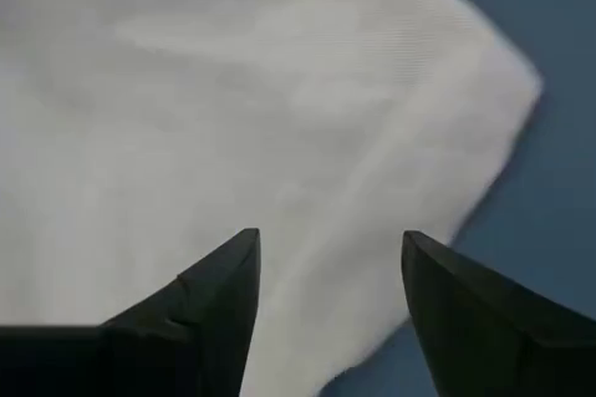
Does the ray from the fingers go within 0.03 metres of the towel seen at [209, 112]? nope
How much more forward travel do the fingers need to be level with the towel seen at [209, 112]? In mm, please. 188
